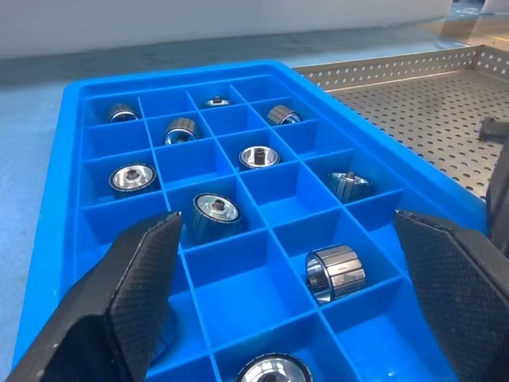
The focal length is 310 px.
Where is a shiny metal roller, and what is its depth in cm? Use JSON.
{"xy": [280, 114], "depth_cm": 32.3}
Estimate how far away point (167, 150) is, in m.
0.26
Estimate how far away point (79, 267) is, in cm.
16.3
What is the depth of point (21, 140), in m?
0.34
